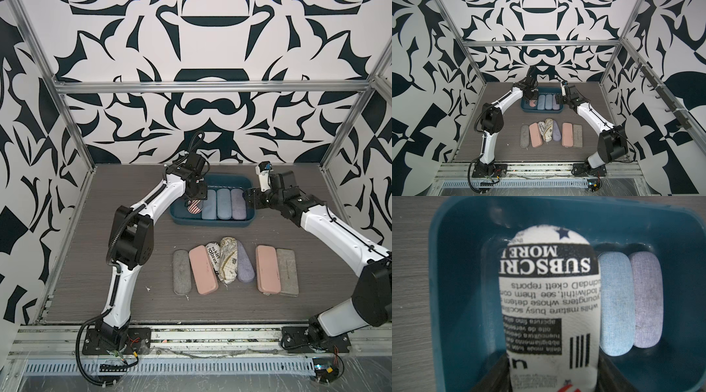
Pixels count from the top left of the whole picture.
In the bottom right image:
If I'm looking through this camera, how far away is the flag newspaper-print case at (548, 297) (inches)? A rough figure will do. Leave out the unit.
2
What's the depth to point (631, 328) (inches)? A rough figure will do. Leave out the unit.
6
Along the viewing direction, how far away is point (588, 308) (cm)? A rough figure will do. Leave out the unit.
6
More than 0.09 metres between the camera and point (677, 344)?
yes
